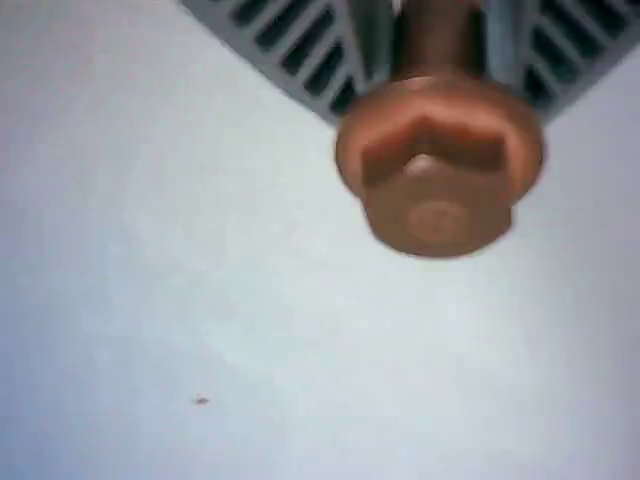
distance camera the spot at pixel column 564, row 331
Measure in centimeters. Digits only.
21.8
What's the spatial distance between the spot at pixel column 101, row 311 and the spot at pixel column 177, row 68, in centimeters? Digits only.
14.2
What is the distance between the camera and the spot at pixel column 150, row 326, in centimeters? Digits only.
25.6
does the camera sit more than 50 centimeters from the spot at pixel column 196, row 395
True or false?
false
